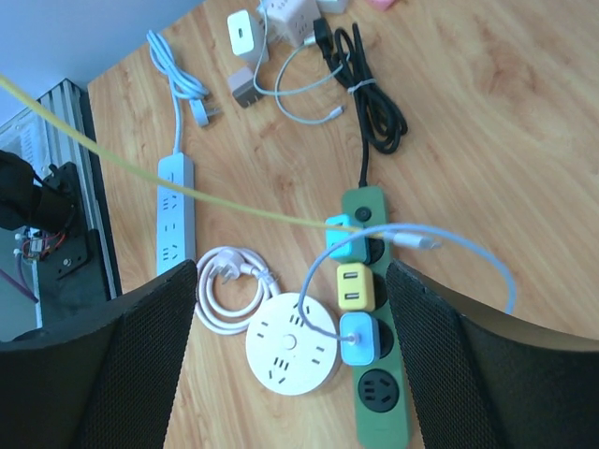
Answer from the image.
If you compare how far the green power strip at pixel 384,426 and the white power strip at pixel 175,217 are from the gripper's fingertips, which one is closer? the green power strip
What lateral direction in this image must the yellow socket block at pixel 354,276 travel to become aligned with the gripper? left
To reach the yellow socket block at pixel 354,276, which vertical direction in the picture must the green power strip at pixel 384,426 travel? up
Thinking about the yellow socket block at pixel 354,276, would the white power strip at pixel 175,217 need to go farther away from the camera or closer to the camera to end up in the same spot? closer
